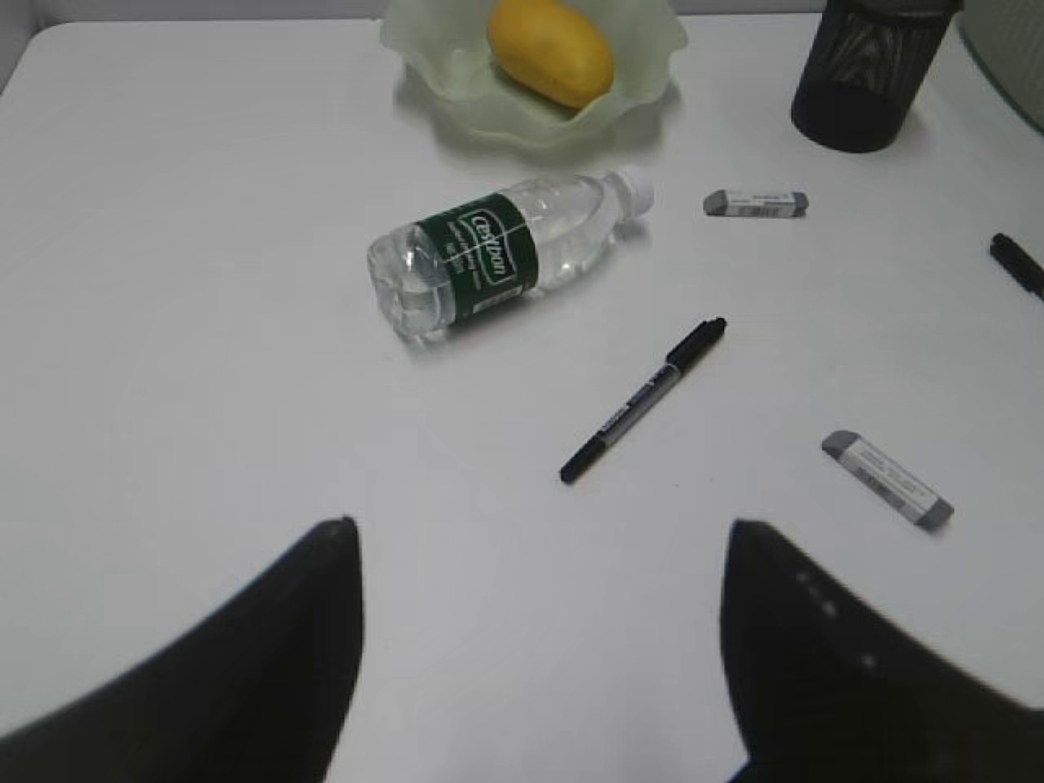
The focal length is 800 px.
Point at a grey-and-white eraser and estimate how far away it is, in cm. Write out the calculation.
Pixel: (723, 203)
Edges: (703, 202), (808, 204)
Apparent span = √((808 - 703)² + (204 - 202)²) = 105 px
Actual span ≈ 6.6 cm
Distance from the camera = focal length · actual span / apparent span = 800 · 6.6 / 105 = 50.3 cm
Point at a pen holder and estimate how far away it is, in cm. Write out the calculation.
Pixel: (875, 48)
Edges: (816, 37), (919, 86)
Apparent span = √((919 - 816)² + (86 - 37)²) = 114 px
Actual span ≈ 7.5 cm
Distance from the camera = focal length · actual span / apparent span = 800 · 7.5 / 114 = 52.6 cm
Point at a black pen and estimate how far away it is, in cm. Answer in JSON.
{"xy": [708, 333], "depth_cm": 45.1}
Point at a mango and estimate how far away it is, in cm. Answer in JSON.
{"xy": [548, 48], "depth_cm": 55.5}
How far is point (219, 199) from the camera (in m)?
0.52
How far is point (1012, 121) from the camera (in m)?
0.61
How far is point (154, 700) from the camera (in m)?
0.07
